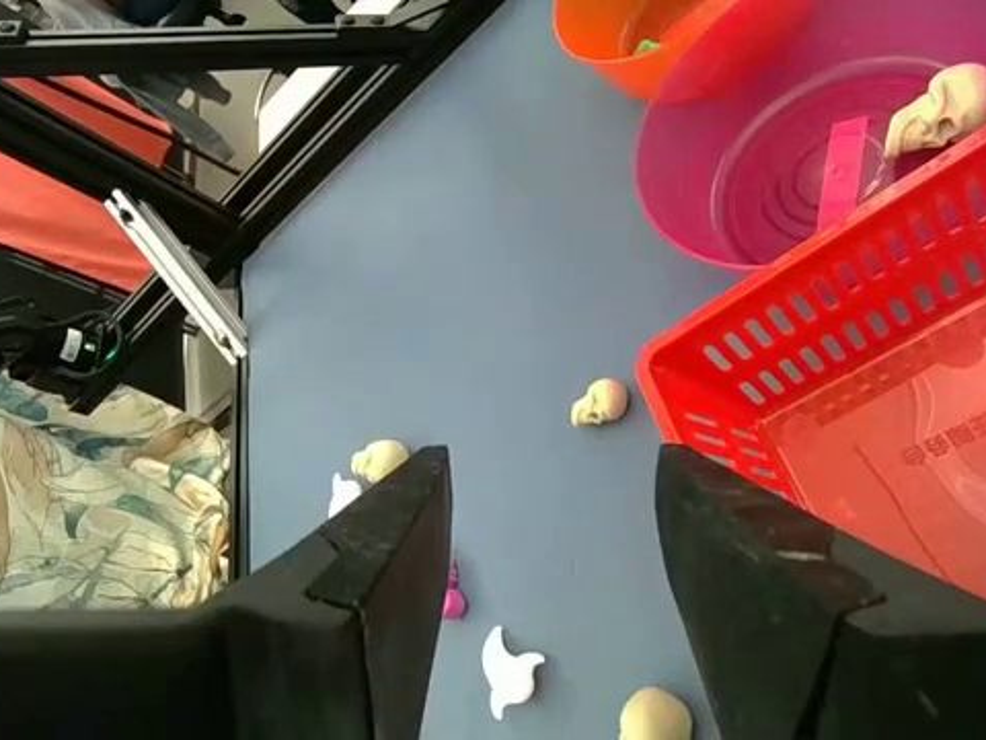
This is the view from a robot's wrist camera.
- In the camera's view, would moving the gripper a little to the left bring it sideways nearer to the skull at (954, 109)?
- no
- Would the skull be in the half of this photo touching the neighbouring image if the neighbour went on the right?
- yes
